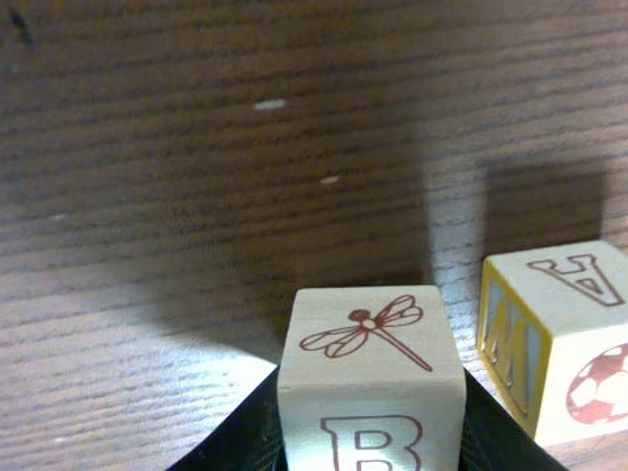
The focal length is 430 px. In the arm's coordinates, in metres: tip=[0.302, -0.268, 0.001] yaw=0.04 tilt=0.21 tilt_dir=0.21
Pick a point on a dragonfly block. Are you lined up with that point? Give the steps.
Dragonfly block: pixel (372, 386)
Spot straight below the gripper: (359, 356)
Error right in the image ~ -0.003 m
Error up in the image ~ 0.020 m (measured parallel to the ground, though from here the point appears below the landing spot)
Image right, in the arm's axes = (cos(yaw), sin(yaw)) = (cos(0.04), sin(0.04)) = (0.999, 0.040)
Image up, in the arm's axes = (-sin(yaw), cos(yaw)) = (-0.040, 0.999)
Move = error right * image right + error up * image up = -0.003 * (0.999, 0.040) + 0.020 * (-0.040, 0.999) = (-0.004, 0.020) m
Target = tip + move = (0.302, -0.268) + (-0.004, 0.020) = (0.298, -0.248) m
Length of the move = sqrt((-0.004)**2 + 0.020**2) = 0.02040 m
Lined up (within 0.02 m)? 0.02040 >= 0.02, so no
